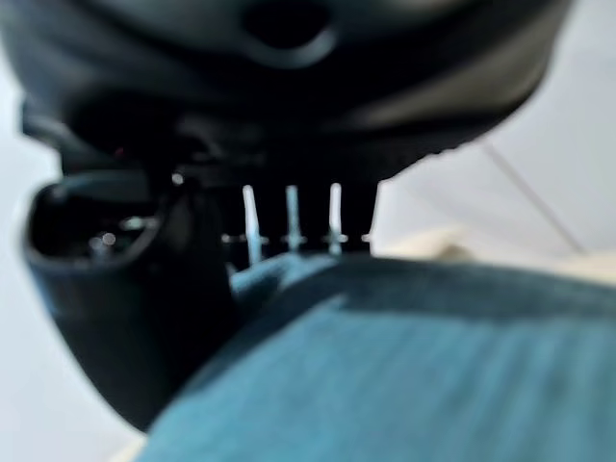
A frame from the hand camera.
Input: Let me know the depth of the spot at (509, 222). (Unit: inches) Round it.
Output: I'd say 24 in.
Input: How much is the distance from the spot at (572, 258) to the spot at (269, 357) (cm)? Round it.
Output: About 77 cm, straight-line.
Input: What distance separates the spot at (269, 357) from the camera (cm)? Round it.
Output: Roughly 6 cm from the viewpoint.
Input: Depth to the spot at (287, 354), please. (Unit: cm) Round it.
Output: Roughly 6 cm from the viewpoint.
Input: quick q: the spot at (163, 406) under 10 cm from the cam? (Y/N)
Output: Y
